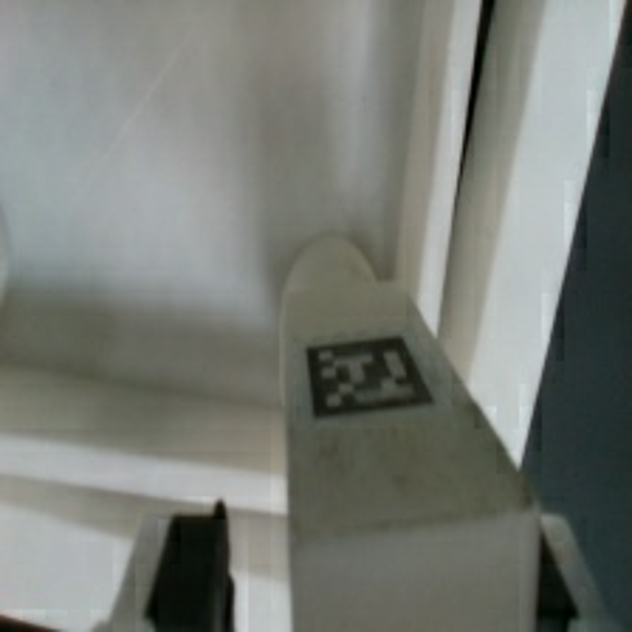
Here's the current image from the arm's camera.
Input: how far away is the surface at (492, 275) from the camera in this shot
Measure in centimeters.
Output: around 12.2 centimeters
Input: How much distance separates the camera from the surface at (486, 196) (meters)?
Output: around 0.120 meters
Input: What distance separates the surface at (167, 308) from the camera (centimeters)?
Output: around 13.8 centimeters
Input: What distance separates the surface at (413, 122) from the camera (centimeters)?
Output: around 13.6 centimeters
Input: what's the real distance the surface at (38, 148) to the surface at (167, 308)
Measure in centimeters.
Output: around 4.4 centimeters
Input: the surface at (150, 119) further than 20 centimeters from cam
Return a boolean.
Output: false
